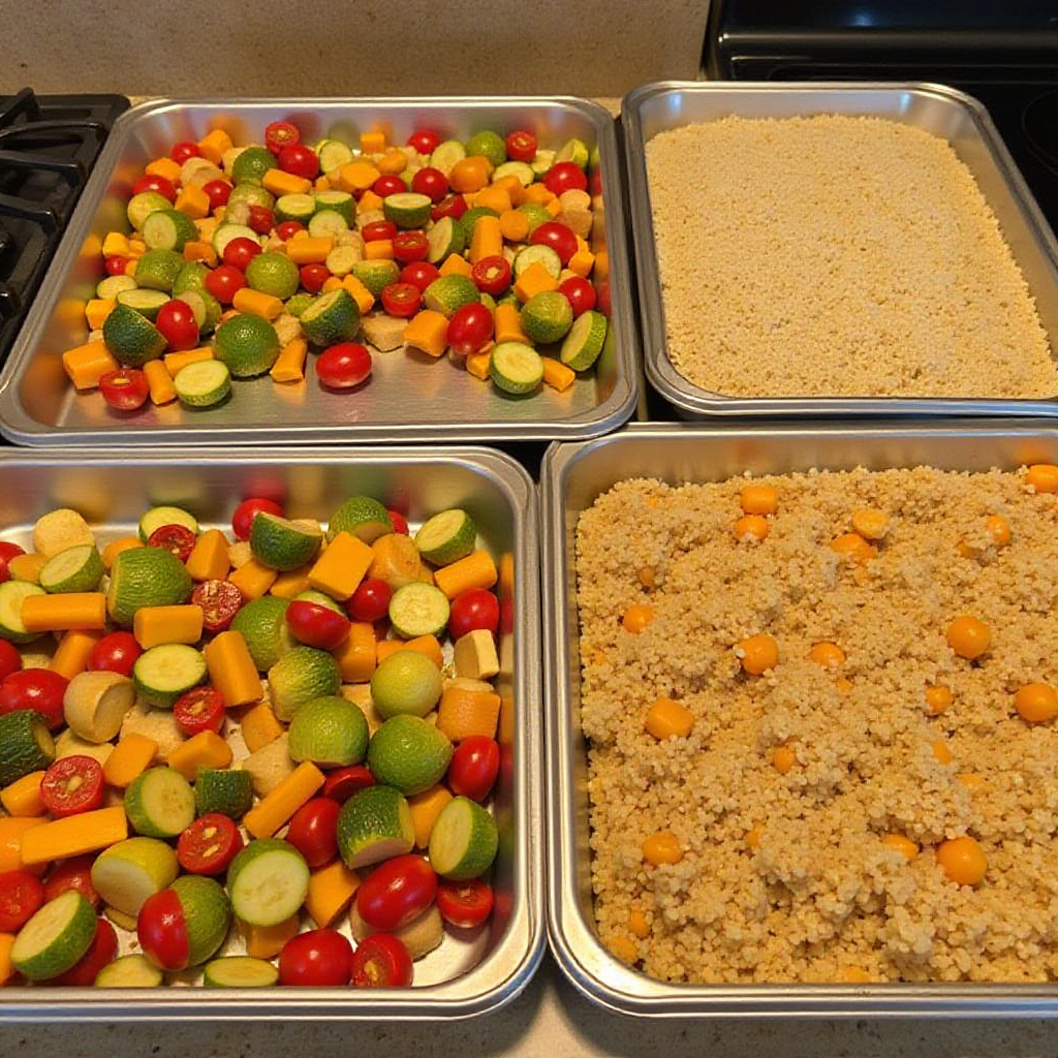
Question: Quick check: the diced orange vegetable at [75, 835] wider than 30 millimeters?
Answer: no

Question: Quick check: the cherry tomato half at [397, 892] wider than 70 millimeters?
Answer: no

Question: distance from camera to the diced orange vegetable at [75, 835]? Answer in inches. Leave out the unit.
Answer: 24.6

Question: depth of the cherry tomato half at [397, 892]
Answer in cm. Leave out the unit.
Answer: 61.0

